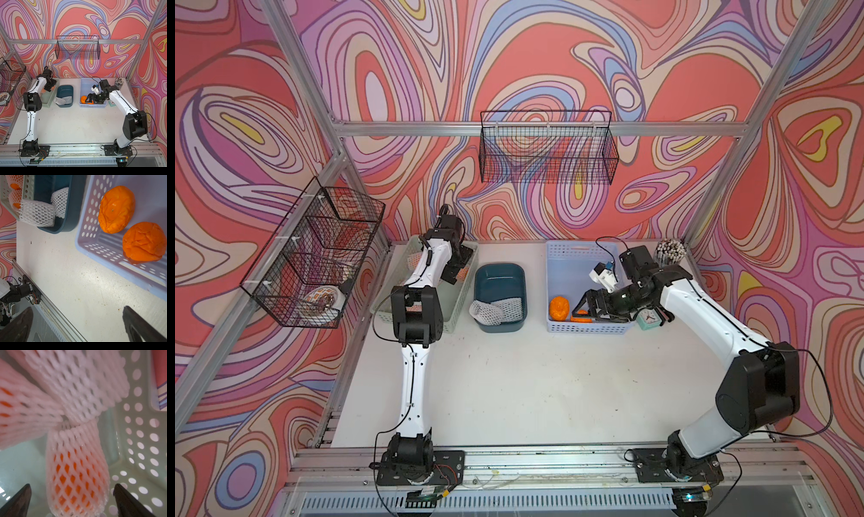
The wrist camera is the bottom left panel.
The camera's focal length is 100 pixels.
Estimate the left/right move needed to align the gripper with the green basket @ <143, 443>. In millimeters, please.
84mm right
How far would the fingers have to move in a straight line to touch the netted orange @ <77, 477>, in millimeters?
28mm
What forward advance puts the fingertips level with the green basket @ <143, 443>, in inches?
1.4in
